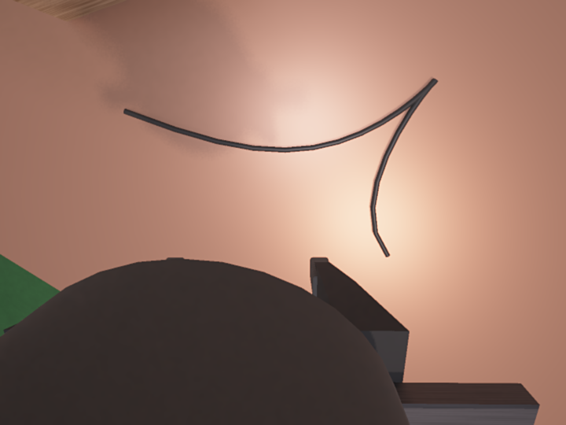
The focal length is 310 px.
I'd like the distance from the camera to the point at (129,50).
Options: 30.4 cm | 15.2 cm | 21.5 cm
21.5 cm
I'd like the distance from the camera to the point at (466,185).
Options: 43.9 cm | 22.7 cm
22.7 cm
I'd like the distance from the camera to the point at (298,48).
Options: 90.5 cm | 43.3 cm | 20.7 cm | 9.9 cm
20.7 cm
I'd like the distance from the camera to the point at (208,41).
Options: 42.5 cm | 21.0 cm | 86.1 cm
21.0 cm
I'd like the distance from the camera to the point at (360,51).
Options: 20.5 cm | 9.5 cm | 44.4 cm
20.5 cm
I'd like the distance from the camera to the point at (402,267).
Options: 25.0 cm | 37.1 cm
25.0 cm
Compute the depth of the point at (108,238) in camera coordinates.
Options: 38.1 cm | 26.0 cm
26.0 cm
Please give distance of the point at (208,41) from the point at (466,185).
Options: 97.6 cm | 45.2 cm | 20.9 cm
20.9 cm
